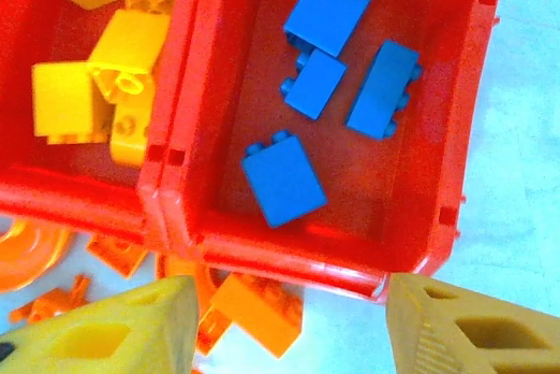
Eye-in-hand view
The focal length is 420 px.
Input: Horizontal direction for moving the blue lego at x=288, y=191 to the blue brick at x=381, y=97? (left/right)
Output: right
Input: Vertically in the frame, which direction is the blue lego at x=288, y=191 from the blue brick at x=381, y=97: down or up?
Output: down
